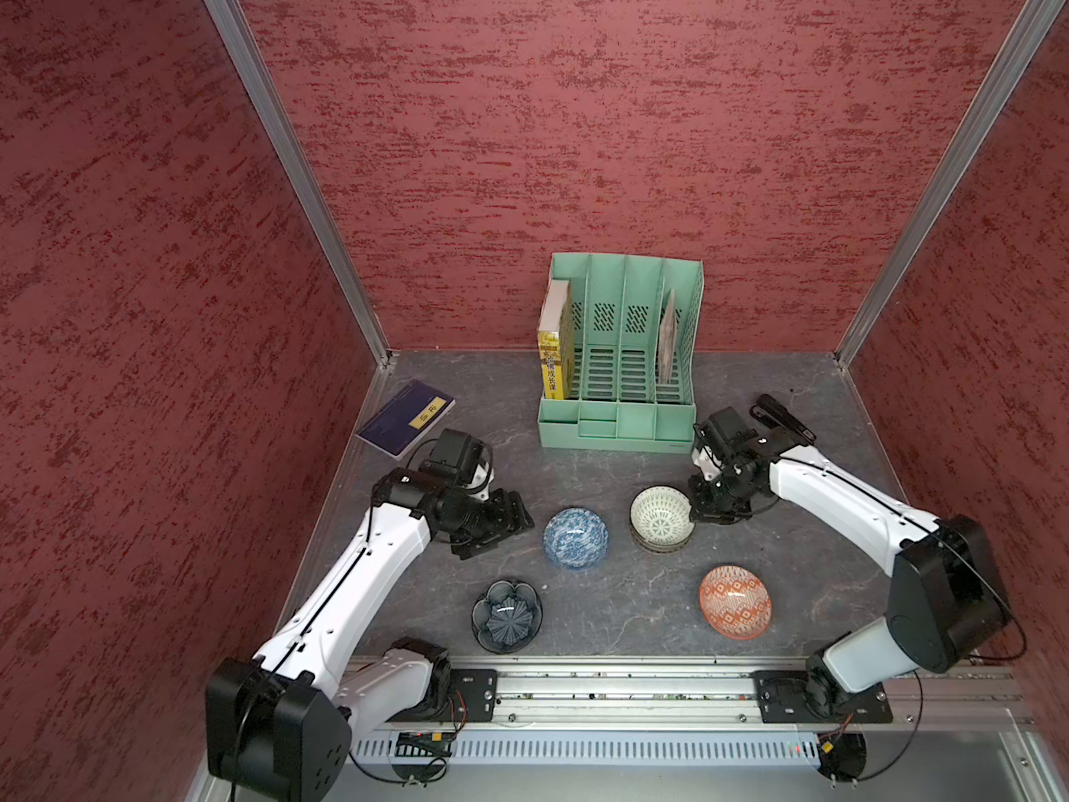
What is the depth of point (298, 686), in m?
0.390
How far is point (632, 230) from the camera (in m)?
1.007
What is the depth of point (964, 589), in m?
0.472
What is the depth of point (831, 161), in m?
0.894
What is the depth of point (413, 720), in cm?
72.8
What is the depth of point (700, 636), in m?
0.815
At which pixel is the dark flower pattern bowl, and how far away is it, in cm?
(506, 616), 82.3 cm
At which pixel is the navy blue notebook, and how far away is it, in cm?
(401, 420), 109.2 cm
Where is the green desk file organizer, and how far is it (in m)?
(635, 319), 1.182 m
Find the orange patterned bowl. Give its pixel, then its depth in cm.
(736, 603), 84.0 cm
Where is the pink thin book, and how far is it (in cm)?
(668, 323), 103.0 cm
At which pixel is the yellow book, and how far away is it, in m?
(555, 327), 0.902 m
